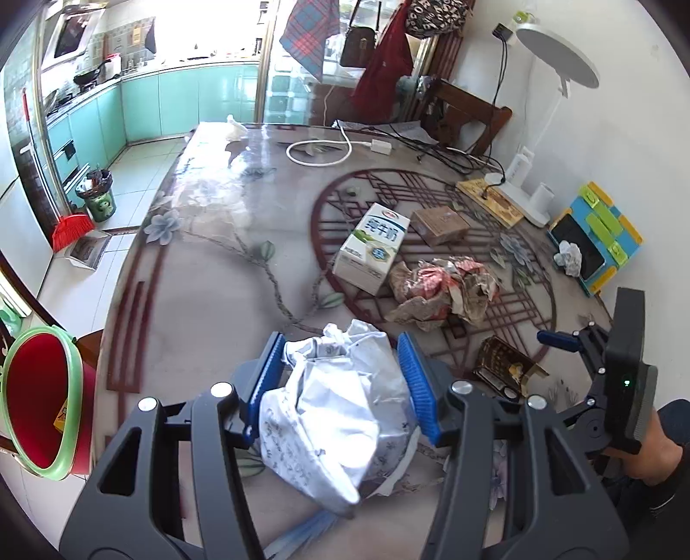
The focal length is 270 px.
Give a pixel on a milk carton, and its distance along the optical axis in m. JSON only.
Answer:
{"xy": [372, 247], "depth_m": 0.276}

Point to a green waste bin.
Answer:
(99, 197)

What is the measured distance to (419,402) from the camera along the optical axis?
0.265 feet

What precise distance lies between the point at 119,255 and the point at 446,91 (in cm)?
176.4

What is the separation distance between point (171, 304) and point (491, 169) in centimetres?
86.1

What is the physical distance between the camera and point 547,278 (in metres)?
0.394

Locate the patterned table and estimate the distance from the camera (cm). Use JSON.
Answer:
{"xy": [194, 280], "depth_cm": 24.8}

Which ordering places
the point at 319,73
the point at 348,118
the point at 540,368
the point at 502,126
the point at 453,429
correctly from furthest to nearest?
1. the point at 348,118
2. the point at 319,73
3. the point at 502,126
4. the point at 540,368
5. the point at 453,429

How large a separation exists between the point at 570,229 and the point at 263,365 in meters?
0.677

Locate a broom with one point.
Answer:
(72, 227)

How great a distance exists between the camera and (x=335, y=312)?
261 mm

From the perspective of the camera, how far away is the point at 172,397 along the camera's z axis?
168 mm

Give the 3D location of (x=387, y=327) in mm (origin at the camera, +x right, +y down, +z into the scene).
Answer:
(44, 57, 261)

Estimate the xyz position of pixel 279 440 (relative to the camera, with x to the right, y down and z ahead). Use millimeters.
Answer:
(-20, 53, 68)

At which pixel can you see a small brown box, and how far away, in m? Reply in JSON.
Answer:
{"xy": [440, 223], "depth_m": 0.369}

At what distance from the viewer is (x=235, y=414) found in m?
0.067

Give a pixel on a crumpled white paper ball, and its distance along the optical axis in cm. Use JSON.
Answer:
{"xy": [337, 412], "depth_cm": 7.7}

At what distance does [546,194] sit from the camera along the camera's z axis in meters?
0.518

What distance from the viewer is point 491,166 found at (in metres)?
0.707

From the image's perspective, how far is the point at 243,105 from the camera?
6.511 ft

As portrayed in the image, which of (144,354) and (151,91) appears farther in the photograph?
(151,91)

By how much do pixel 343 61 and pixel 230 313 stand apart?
1.035 meters

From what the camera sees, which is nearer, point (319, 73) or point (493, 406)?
point (493, 406)
